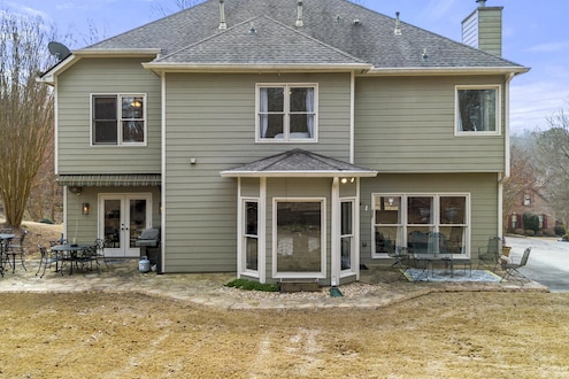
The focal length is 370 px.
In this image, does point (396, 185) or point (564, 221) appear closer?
point (396, 185)

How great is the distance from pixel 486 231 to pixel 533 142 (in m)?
27.4

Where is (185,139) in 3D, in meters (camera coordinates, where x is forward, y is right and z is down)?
(9.41, -2.52, -1.29)

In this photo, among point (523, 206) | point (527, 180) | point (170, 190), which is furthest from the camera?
point (523, 206)

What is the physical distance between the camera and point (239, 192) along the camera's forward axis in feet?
29.3

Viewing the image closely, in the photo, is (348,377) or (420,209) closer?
(348,377)

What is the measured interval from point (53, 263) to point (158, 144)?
179 inches

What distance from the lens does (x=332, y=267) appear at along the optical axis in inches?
337

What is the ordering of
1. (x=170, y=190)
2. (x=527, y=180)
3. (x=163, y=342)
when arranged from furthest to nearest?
(x=527, y=180) → (x=170, y=190) → (x=163, y=342)

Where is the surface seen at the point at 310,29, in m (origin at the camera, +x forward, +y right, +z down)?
(11.80, 0.85, -5.18)

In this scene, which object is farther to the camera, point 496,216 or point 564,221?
point 564,221

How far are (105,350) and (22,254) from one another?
7036 millimetres

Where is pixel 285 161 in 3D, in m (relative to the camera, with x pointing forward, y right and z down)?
(8.70, 0.02, -0.67)

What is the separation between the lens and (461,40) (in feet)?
41.2

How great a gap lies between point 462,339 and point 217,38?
342 inches

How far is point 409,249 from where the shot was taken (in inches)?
402

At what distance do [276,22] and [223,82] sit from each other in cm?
268

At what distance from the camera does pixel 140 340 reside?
5.81 meters

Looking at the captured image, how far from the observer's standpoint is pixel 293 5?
501 inches

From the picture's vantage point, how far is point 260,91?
31.0ft

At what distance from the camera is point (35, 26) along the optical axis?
15.1 meters

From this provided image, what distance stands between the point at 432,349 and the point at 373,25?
32.7 ft

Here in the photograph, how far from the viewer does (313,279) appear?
8539 mm
